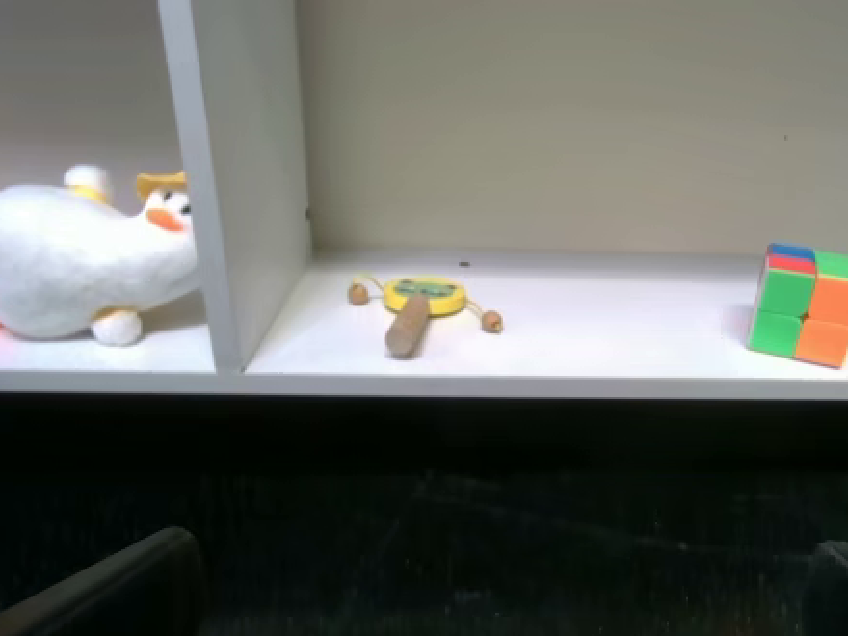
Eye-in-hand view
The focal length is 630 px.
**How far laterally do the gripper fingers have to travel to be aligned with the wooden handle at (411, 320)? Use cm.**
5.6 cm left

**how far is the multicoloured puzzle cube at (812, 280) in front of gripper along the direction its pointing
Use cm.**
About 24.4 cm

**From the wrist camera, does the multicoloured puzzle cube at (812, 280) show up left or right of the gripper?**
Right

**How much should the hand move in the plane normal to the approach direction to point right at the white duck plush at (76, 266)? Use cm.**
20.9 cm left, then 3.2 cm down

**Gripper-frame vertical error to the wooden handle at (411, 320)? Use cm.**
7.8 cm down

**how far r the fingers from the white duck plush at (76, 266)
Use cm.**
About 29.6 cm

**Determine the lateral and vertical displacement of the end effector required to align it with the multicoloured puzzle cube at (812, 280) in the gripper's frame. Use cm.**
16.0 cm right, then 5.1 cm down

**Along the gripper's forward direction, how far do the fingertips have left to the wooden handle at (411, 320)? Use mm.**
About 245 mm

